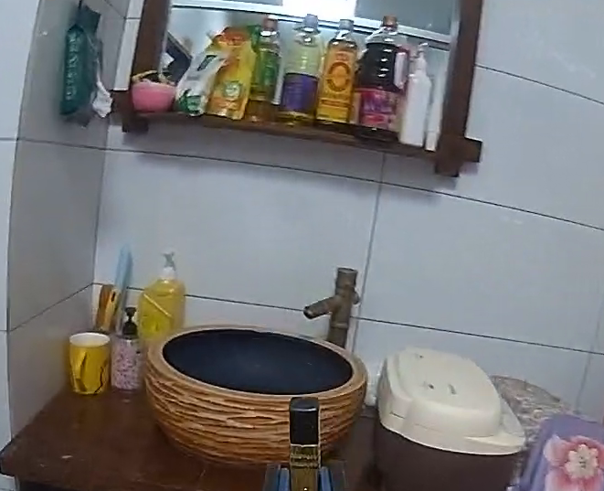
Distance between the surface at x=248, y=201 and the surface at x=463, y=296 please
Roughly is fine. approx. 20 inches
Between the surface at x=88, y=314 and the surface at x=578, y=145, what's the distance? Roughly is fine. approx. 46 inches
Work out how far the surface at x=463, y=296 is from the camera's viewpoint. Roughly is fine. approx. 48 inches
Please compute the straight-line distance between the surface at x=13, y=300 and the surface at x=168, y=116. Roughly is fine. approx. 19 inches
